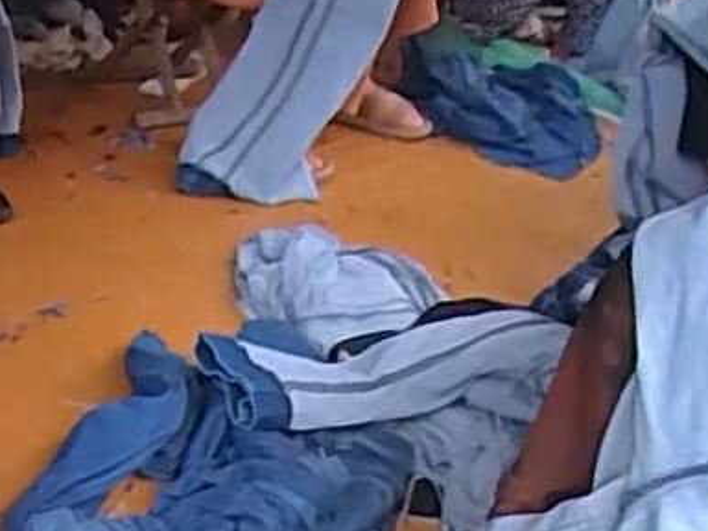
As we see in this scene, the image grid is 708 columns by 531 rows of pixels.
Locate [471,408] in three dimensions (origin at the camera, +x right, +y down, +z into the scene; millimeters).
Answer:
(121, 154, 1269)

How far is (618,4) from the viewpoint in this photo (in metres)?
2.521

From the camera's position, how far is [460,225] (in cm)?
198.3

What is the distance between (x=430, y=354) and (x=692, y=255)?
568 mm

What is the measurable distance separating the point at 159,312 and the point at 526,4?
1.269 meters

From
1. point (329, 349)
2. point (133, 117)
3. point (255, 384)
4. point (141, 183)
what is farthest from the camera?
point (133, 117)

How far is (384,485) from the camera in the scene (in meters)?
1.099

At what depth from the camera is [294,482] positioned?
98.8cm

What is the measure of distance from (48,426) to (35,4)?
1.151 m

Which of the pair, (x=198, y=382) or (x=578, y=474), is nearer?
(x=578, y=474)

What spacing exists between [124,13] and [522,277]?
2.951 feet

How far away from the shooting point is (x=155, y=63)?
221.9 cm

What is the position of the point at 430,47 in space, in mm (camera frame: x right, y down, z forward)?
(142, -432, 2389)

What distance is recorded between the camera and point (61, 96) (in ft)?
6.509

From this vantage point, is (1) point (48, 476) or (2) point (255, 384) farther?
(2) point (255, 384)

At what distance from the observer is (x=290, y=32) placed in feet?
5.960

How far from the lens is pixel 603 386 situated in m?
0.762

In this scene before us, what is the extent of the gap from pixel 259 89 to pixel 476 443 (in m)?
0.796

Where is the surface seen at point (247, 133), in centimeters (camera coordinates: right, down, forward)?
(-16.8, -20.6, 181.6)

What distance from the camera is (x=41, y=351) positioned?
1300 millimetres

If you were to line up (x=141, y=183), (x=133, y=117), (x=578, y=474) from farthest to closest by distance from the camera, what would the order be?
1. (x=133, y=117)
2. (x=141, y=183)
3. (x=578, y=474)

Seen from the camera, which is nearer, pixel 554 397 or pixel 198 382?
pixel 554 397

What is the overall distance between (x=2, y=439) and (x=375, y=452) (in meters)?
0.391
